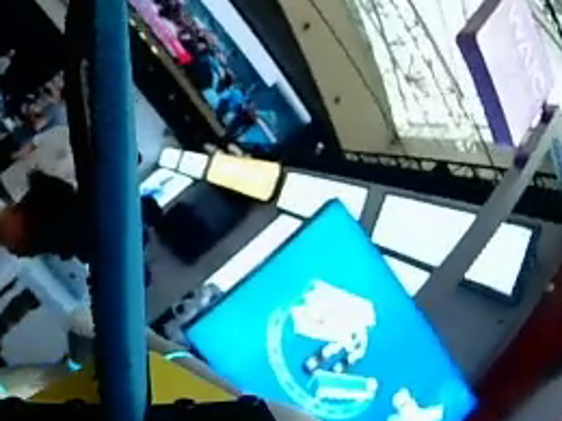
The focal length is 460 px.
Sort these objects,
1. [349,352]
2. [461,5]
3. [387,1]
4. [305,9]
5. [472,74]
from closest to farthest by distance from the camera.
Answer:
[349,352] < [472,74] < [461,5] < [387,1] < [305,9]

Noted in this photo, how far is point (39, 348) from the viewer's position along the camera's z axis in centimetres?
285.2

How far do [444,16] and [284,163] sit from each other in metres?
2.973

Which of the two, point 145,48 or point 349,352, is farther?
point 145,48

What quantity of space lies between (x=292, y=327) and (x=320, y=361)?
0.524ft

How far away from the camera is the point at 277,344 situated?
1.417m

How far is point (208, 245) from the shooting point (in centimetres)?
541.0

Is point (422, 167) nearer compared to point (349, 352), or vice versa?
point (349, 352)

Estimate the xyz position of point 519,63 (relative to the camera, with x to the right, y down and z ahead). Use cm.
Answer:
(124.3, -66.4, 197.6)

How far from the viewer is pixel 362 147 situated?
6.545 metres

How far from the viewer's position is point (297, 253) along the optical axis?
1.449 meters

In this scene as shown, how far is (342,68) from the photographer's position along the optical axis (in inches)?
237.66

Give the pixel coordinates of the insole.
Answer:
[113, 234]

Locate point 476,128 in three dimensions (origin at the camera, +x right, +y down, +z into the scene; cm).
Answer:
(229.9, -85.6, 485.9)

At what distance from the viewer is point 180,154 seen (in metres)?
6.183

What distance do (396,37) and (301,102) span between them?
5.809ft

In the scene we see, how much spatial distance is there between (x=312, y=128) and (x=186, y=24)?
2320 mm

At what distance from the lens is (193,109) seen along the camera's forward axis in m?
6.284
